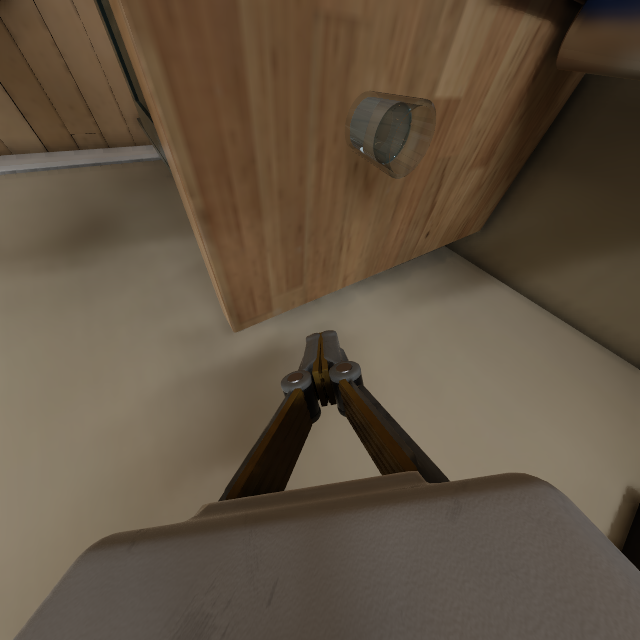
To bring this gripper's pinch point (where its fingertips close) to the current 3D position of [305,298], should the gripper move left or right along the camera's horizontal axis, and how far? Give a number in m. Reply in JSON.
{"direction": "left", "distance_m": 0.022}

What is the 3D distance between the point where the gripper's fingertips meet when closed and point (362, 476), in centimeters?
16.5

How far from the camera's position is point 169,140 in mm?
127

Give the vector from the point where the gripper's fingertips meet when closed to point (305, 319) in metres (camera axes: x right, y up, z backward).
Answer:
(-0.027, 0.026, -0.203)

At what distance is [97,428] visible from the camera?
0.827 feet

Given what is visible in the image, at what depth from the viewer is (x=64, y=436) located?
24.5 cm

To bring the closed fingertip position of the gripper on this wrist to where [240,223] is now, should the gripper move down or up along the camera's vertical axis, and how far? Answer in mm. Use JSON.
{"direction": "up", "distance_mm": 101}

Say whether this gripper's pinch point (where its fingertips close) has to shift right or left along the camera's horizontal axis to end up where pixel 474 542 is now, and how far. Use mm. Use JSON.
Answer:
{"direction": "right", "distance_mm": 20}

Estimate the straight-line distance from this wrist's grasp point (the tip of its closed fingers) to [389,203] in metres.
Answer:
0.198

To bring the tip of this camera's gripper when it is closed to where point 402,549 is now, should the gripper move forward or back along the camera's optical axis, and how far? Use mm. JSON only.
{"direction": "back", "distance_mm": 135}

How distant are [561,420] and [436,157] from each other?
368mm

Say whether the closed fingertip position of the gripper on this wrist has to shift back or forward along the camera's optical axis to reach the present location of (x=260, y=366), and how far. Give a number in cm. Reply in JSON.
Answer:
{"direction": "forward", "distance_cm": 14.4}

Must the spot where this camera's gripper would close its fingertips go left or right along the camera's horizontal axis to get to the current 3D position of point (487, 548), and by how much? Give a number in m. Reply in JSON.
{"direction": "right", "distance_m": 0.021}

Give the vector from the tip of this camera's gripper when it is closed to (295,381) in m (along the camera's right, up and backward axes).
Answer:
(-0.016, -0.006, 0.051)

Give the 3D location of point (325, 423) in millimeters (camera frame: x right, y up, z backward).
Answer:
(7, -124, -276)

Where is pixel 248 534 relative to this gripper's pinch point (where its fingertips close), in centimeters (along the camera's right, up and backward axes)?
(-1.6, -1.4, 12.8)

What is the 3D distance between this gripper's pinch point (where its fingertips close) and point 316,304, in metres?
0.232

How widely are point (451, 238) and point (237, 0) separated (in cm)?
42.2

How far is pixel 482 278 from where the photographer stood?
484 millimetres

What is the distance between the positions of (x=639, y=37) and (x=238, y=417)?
1.647 feet
